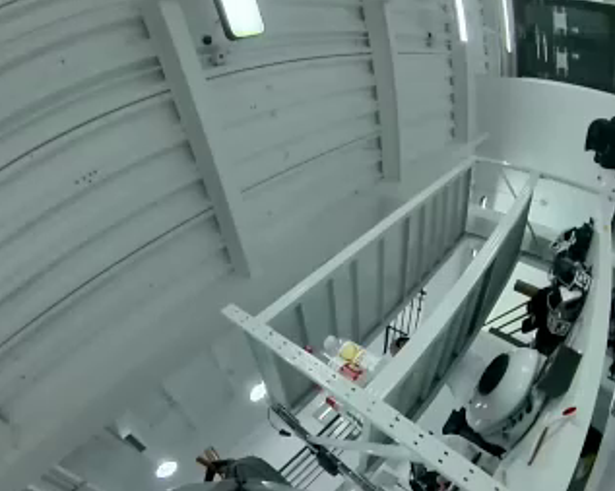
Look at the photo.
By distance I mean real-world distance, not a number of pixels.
range point (14, 259) to point (105, 173): 0.70 m
camera depth of point (105, 173): 1.44 m
lens-to-point (379, 86) distance: 3.12 m
point (39, 210) distance to camera: 1.19 m
point (390, 113) depth (from camera): 3.19 m
